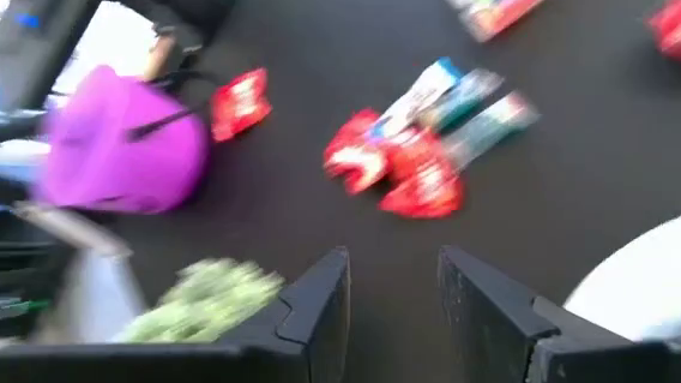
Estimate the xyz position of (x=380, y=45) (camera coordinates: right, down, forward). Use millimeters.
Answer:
(43, -156, 411)

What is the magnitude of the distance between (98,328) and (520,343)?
2.175ft

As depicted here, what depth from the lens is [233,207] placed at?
1.567ft

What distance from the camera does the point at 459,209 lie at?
315 mm

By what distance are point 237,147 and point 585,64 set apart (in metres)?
0.388

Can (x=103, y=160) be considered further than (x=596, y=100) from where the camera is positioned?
Yes

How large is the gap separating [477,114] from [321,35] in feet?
0.765

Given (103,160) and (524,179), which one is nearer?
(524,179)

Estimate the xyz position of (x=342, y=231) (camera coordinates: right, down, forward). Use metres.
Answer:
(0.002, 0.038, 0.377)

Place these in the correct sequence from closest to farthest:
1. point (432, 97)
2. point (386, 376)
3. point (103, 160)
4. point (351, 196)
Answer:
point (386, 376), point (432, 97), point (351, 196), point (103, 160)

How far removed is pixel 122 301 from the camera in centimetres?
55.9

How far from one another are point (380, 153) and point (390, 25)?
152mm

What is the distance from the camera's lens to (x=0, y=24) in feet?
3.548

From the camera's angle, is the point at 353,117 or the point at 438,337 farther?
the point at 353,117

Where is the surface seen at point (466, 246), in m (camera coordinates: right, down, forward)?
(0.101, 0.044, 0.304)

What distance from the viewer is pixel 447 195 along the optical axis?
31.3cm

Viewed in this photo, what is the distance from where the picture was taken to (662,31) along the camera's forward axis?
0.245 m

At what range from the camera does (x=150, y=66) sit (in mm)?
685

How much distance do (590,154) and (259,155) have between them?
0.347 metres

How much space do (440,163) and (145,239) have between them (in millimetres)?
449

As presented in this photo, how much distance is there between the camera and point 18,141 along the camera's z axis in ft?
1.860

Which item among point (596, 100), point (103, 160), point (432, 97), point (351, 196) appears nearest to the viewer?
point (596, 100)

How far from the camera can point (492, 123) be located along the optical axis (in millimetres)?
308
